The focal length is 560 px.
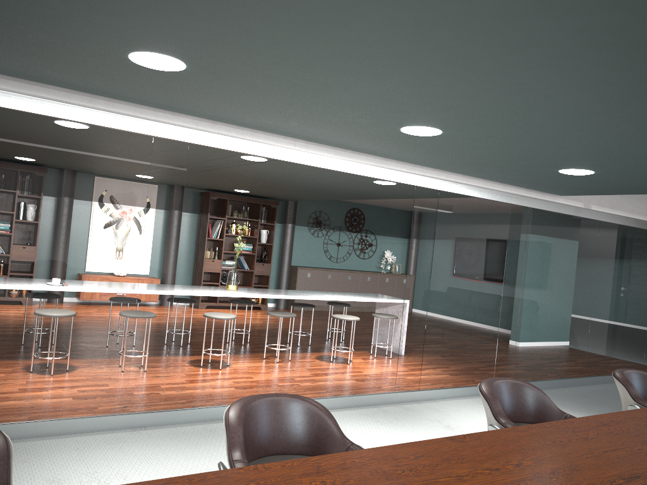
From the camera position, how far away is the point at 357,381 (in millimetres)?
5449

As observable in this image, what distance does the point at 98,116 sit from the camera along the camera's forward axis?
11.1 feet

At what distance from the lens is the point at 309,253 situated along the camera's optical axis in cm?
1115

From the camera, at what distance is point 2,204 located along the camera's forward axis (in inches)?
124

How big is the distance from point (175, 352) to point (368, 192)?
3.16m

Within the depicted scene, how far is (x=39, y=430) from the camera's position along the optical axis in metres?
3.29

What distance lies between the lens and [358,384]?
211 inches

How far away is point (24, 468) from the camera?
9.44ft

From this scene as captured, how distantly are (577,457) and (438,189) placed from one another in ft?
11.1

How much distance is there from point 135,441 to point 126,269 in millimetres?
1050

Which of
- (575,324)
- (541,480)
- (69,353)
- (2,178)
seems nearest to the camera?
(541,480)

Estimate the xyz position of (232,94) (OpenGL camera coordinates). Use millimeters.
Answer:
(-475, 776, -2934)

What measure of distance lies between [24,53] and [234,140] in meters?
1.51

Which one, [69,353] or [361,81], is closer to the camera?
[361,81]

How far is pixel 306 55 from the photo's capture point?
7.23 ft

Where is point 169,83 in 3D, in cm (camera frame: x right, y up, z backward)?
(-79, 81, -285)

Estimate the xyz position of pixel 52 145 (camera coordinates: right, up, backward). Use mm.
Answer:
(-1579, 566, -3269)

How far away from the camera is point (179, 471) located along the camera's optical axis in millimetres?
3024

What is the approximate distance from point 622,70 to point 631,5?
0.55 meters

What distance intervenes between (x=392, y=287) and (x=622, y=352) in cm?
553

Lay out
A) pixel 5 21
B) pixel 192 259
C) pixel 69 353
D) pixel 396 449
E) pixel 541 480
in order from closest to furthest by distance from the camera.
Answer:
1. pixel 541 480
2. pixel 396 449
3. pixel 5 21
4. pixel 69 353
5. pixel 192 259

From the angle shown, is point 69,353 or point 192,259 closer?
point 69,353

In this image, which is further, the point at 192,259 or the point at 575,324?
the point at 192,259
